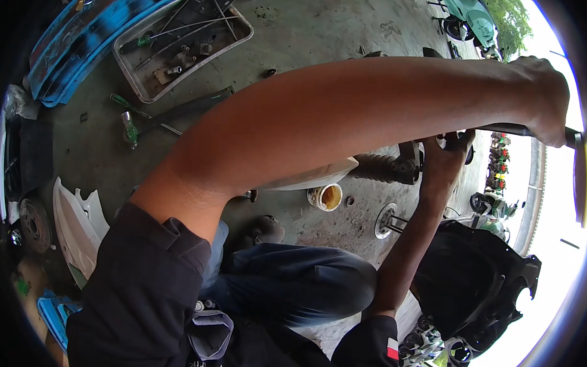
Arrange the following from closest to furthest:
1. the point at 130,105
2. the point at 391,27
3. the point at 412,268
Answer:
the point at 412,268, the point at 130,105, the point at 391,27

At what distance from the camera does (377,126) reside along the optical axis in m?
0.089

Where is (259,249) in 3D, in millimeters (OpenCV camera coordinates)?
(-100, 194, 540)

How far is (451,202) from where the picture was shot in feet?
5.722

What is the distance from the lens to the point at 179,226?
95 millimetres

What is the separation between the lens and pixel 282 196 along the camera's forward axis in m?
0.671

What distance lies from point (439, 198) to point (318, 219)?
585mm

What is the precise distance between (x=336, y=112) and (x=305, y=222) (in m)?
0.686

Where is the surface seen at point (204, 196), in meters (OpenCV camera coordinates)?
(-0.057, 0.009, 0.115)

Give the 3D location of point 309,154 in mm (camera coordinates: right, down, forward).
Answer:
(9, -15, 104)

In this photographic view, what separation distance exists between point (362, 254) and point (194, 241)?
109.4 centimetres

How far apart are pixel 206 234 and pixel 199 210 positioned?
18 mm

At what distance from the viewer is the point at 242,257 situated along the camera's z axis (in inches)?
20.96

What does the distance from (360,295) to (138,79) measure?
750 millimetres

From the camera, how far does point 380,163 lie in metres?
0.324

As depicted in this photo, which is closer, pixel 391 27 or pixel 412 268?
pixel 412 268

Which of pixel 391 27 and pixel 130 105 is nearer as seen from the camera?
pixel 130 105

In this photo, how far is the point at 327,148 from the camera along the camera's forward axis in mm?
102

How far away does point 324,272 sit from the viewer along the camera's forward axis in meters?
0.319

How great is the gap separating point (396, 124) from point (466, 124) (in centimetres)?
4.5

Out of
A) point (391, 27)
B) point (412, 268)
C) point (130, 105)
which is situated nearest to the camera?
point (412, 268)

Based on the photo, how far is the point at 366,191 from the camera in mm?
884
